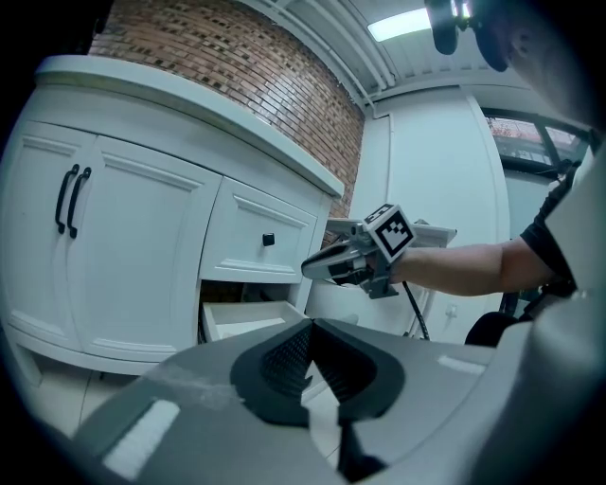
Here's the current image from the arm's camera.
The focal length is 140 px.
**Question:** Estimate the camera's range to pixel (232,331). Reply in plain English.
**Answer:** 31.7 cm, roughly.

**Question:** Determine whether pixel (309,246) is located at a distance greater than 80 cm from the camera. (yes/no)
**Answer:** no

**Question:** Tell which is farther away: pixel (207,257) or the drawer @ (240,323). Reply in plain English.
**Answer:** The drawer @ (240,323) is the farther one.

